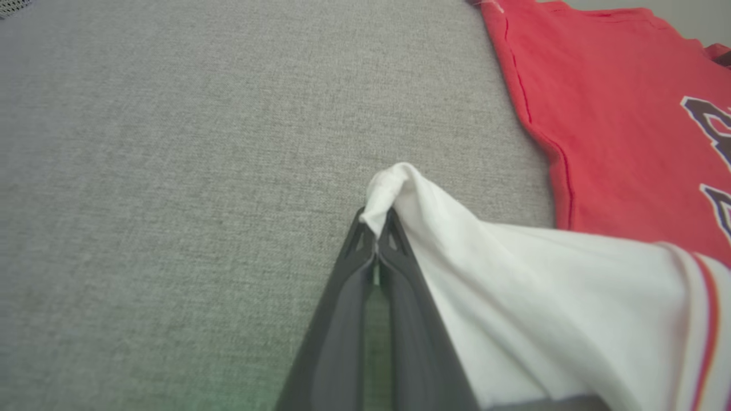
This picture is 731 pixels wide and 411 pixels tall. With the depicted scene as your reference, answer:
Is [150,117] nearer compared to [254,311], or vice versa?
[254,311]

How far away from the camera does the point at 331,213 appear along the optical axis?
110 millimetres

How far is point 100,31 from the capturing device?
17.0 cm

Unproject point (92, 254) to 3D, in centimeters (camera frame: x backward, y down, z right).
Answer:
(-9.5, 2.1, -9.7)

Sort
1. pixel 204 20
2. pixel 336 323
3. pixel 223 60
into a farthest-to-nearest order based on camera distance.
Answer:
pixel 204 20 > pixel 223 60 > pixel 336 323

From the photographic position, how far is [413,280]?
0.236ft

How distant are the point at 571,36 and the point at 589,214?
15.7 cm

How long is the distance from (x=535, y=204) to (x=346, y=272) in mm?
93

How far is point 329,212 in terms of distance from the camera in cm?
11.0

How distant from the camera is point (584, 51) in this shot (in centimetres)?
18.6

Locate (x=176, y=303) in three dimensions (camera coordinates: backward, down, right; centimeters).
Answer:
(-9.0, 3.6, -6.3)

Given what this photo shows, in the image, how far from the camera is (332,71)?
157mm

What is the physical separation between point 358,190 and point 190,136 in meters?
0.081

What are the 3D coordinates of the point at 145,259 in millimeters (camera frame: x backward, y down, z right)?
(-96, 22, -78)

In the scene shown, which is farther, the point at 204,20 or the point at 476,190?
the point at 204,20

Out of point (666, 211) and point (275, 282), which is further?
point (666, 211)

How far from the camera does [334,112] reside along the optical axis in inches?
5.47

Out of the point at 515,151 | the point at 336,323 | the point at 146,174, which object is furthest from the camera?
the point at 515,151

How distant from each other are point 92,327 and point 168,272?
2.7 centimetres

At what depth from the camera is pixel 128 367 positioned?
81 mm

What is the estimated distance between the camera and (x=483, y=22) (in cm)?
21.0

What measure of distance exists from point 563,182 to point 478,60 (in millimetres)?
98

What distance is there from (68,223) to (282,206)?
0.263ft
